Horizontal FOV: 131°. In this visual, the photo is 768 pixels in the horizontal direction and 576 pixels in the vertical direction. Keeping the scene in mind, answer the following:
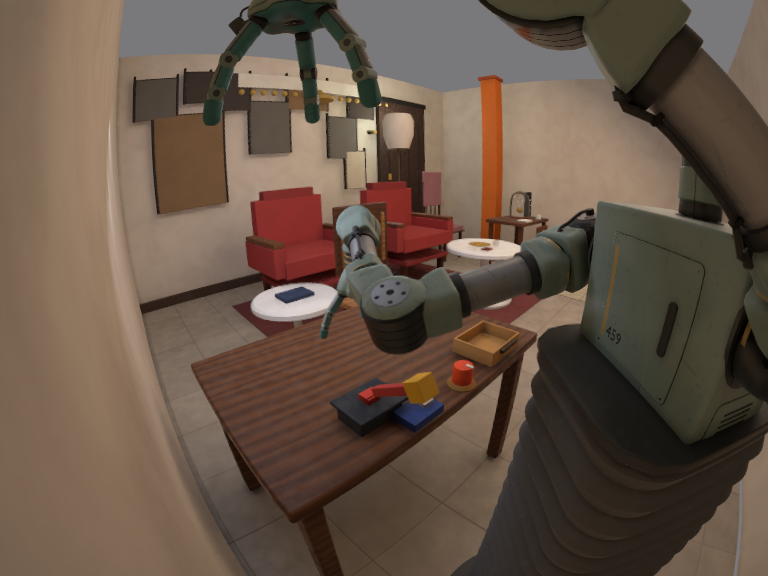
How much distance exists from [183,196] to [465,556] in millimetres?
4525

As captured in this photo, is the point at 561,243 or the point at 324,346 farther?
the point at 324,346

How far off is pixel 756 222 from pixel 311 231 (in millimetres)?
4140

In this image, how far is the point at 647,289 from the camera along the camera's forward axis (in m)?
0.297

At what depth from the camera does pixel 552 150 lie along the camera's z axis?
528.5 cm

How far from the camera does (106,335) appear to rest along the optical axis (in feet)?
1.532

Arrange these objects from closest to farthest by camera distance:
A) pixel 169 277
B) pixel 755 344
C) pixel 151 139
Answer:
1. pixel 755 344
2. pixel 151 139
3. pixel 169 277

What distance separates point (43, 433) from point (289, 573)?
142.4 cm

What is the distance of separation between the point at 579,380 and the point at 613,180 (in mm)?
5973

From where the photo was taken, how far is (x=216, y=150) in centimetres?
379.1

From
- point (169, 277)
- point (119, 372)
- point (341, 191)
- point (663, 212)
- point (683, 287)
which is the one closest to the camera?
point (683, 287)

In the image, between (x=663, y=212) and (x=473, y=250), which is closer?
(x=663, y=212)

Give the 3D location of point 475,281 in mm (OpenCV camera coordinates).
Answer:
(129, -9, 462)

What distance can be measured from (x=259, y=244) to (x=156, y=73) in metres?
2.841

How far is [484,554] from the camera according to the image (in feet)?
1.934

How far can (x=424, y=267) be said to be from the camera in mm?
5188

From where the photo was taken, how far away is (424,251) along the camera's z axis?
4.718m

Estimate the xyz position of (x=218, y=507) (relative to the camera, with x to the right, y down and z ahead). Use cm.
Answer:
(-82.6, 109.5, 127.8)

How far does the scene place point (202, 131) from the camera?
3.580m

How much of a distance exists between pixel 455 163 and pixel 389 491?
6.830m

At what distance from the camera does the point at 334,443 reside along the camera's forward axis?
83.1 centimetres

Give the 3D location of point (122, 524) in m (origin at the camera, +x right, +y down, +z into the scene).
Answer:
(-0.213, 0.192, 0.163)

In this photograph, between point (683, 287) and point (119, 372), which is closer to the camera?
point (683, 287)
